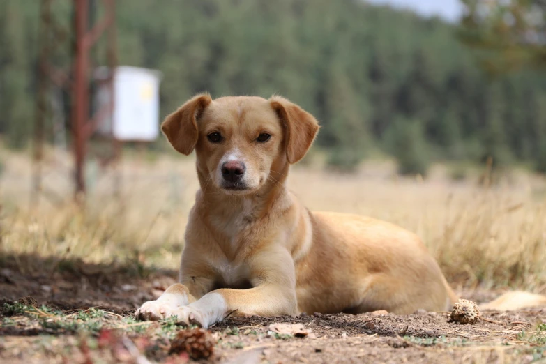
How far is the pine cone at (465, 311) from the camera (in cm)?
364.3
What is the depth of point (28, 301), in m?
3.234
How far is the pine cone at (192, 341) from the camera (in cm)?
225.2
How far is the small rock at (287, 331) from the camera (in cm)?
284.0
